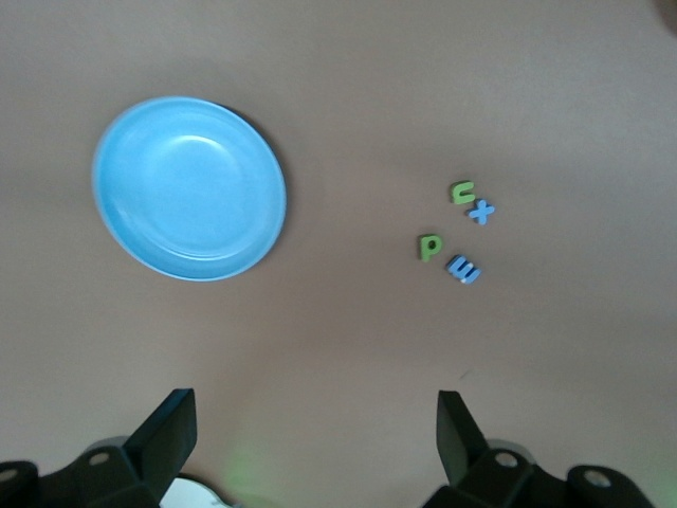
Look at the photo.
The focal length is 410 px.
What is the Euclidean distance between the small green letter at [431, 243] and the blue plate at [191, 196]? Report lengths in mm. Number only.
282
